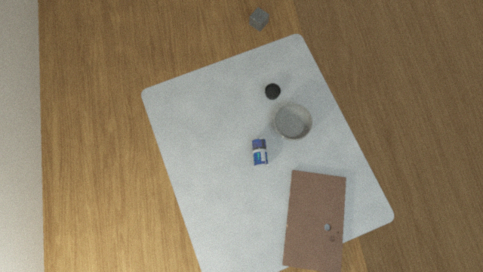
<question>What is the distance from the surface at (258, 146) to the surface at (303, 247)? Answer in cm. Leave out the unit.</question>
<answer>24.3</answer>
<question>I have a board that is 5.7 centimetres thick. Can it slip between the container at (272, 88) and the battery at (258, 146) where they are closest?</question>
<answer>Yes.</answer>
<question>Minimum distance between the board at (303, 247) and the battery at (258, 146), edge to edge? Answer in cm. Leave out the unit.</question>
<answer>5.8</answer>
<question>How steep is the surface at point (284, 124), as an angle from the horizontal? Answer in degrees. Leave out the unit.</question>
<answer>1</answer>
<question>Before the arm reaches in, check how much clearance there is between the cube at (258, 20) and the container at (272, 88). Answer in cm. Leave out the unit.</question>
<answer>16.0</answer>
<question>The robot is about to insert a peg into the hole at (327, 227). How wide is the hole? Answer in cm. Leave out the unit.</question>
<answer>1.5</answer>
